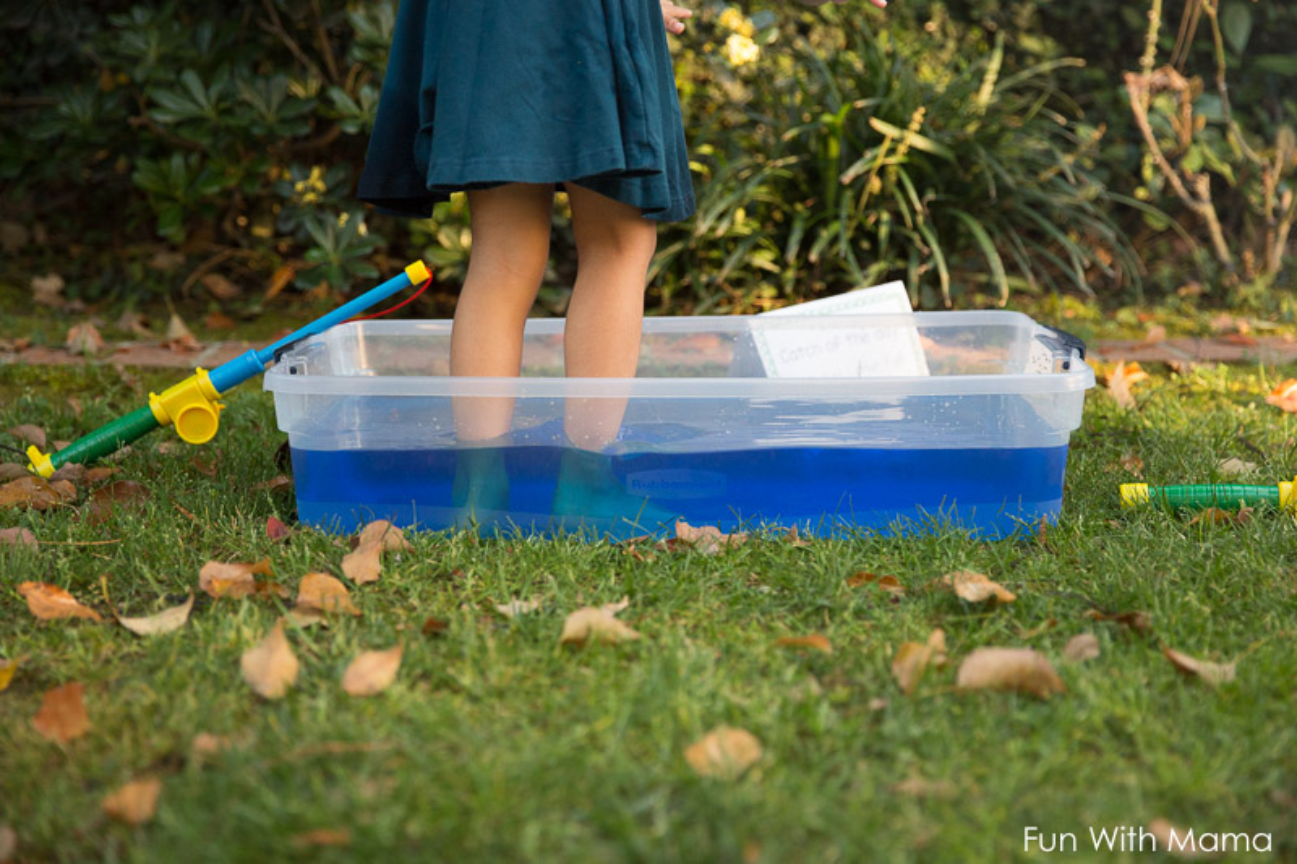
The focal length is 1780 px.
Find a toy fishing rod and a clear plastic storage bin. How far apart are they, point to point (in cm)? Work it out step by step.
Toy fishing rod: at (209, 384), depth ≈ 185.7 cm
Clear plastic storage bin: at (693, 428), depth ≈ 181.0 cm
Gap across the image ≈ 50.6 cm
Depth gap = 185.7 − 181.0 = 4.7 cm
Straight-line distance = √(gap across the image² + depth gap²) = √(50.6² + 4.7²) = 50.8 cm
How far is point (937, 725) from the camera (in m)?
1.429
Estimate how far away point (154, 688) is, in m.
1.485
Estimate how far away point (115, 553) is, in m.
1.761
